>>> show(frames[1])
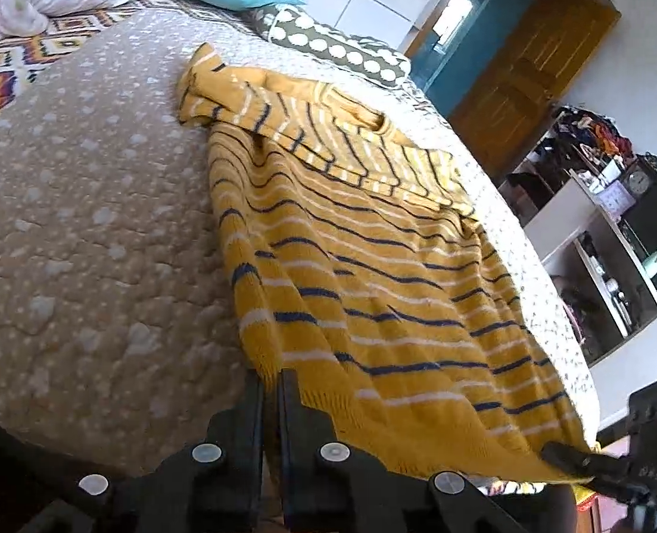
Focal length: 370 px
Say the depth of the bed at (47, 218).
approx. 17.7 cm

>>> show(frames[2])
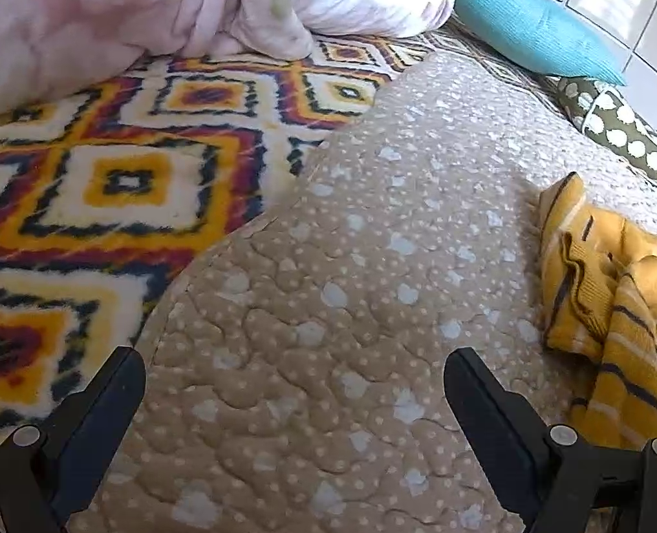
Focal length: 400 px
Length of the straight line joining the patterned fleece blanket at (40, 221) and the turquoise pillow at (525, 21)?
approx. 72.6 cm

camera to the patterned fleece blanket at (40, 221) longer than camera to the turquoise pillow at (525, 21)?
no

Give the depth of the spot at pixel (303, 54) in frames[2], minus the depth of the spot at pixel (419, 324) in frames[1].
8.5 cm

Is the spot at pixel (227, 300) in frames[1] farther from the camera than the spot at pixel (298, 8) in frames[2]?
no

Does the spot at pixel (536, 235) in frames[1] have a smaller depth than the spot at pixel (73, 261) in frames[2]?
no

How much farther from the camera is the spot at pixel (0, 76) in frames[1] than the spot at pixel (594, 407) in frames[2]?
7.8 cm

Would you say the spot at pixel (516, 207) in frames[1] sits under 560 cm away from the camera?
yes

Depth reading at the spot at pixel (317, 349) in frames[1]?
approx. 16.5 cm

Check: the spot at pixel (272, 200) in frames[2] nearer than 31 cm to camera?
yes

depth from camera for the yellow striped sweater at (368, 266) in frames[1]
approx. 29.5 cm

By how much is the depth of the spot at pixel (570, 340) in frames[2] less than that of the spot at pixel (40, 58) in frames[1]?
11.1 cm

